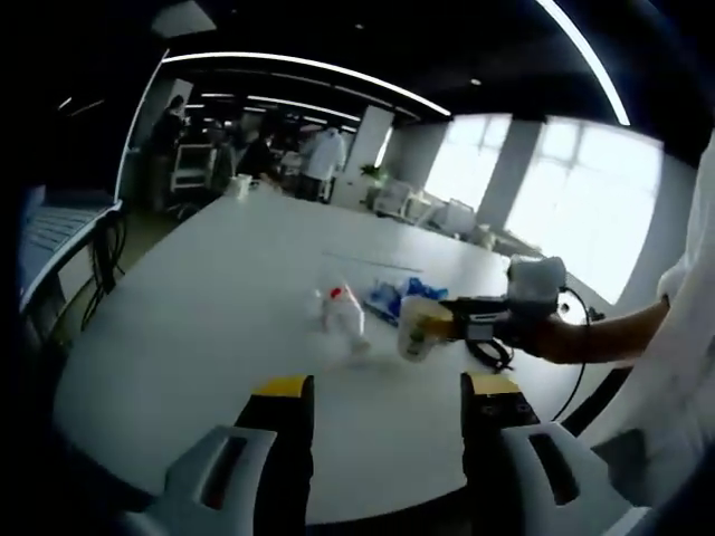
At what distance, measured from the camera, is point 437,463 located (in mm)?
204

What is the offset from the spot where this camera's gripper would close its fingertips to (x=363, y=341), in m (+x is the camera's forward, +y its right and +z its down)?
(0.193, -0.022, 0.039)

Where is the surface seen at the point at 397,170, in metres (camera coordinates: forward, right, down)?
(5.821, 0.417, -2.777)

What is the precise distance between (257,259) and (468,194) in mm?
3689

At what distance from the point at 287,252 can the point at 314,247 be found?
10.0 centimetres

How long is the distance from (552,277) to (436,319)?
0.518ft

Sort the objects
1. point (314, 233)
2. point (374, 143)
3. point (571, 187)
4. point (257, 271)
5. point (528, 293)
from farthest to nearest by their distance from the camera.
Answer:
point (374, 143) → point (571, 187) → point (314, 233) → point (257, 271) → point (528, 293)

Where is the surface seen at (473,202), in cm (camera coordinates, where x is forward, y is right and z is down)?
(339.3, 143.2, -114.0)

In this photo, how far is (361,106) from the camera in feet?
15.895

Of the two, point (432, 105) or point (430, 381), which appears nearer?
point (430, 381)

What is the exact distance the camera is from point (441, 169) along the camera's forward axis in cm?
418.8

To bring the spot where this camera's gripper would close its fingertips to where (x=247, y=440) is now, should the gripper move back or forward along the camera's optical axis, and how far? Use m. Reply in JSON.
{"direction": "back", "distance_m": 0.072}

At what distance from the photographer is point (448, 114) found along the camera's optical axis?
3.790 m

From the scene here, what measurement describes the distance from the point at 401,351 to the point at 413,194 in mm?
3464

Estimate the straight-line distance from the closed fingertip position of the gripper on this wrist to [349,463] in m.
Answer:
0.155

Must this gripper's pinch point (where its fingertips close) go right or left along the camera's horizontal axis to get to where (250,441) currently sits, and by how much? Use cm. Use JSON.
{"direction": "left", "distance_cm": 3.8}

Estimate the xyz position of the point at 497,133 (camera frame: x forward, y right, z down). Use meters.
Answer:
(2.905, 1.822, -2.229)

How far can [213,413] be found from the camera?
170mm

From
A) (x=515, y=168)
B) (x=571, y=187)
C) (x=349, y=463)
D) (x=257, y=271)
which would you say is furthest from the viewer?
(x=515, y=168)

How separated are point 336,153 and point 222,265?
2488 millimetres

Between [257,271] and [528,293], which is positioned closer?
[528,293]

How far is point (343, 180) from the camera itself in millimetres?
3098

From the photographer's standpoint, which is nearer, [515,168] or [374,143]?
[515,168]

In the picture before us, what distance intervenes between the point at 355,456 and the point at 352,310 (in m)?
0.204

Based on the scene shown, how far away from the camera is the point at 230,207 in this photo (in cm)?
70.9

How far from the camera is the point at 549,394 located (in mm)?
360

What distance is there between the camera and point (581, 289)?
5.795 feet
